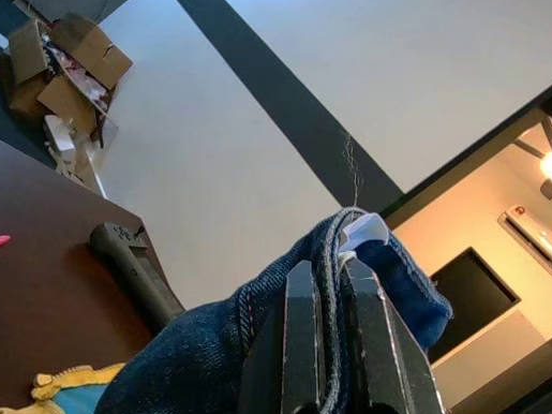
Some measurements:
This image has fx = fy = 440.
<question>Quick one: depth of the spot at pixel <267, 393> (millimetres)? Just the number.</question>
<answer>65</answer>
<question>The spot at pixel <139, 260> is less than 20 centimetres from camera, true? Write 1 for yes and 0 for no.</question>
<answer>0</answer>
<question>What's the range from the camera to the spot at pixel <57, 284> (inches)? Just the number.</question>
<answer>18.3</answer>
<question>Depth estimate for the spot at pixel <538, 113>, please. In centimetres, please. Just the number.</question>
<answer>154.2</answer>
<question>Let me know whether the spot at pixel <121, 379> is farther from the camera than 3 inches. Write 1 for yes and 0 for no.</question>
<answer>1</answer>
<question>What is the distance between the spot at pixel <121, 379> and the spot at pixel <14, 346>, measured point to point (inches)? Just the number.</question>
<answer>12.1</answer>
